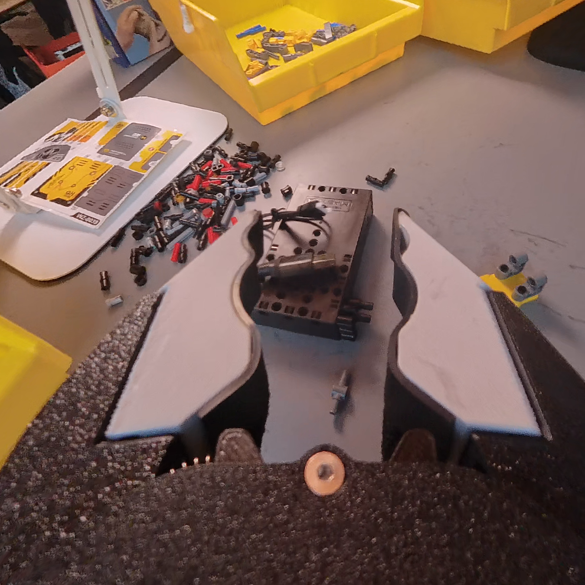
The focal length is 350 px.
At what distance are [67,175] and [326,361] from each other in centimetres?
30.2

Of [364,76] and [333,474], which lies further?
[364,76]

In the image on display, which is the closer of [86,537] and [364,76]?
[86,537]

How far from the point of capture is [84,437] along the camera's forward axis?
0.068 metres

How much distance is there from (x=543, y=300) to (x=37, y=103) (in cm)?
60.4

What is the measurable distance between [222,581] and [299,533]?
10 millimetres

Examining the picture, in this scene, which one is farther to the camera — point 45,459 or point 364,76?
point 364,76

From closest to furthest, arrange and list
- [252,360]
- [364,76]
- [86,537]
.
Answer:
[86,537] < [252,360] < [364,76]

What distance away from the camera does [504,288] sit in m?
0.194

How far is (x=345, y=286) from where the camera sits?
20.4 cm

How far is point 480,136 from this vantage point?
271mm

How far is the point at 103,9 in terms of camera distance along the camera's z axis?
0.421 metres

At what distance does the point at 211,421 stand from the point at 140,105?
44.5 cm

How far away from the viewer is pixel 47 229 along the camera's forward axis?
321mm

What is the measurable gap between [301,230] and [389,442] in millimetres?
134

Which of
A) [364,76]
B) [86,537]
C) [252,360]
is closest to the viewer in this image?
[86,537]

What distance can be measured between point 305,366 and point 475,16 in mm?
348

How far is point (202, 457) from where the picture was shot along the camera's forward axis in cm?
7.2

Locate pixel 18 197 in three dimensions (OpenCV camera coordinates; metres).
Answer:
(-0.229, -0.083, 0.322)

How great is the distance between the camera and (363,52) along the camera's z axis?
0.313 meters

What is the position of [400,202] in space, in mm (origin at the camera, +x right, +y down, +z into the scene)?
(85, -70, 254)

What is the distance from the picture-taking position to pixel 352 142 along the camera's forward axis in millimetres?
303

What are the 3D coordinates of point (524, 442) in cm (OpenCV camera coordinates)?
(4.1, 2.6, 5.9)
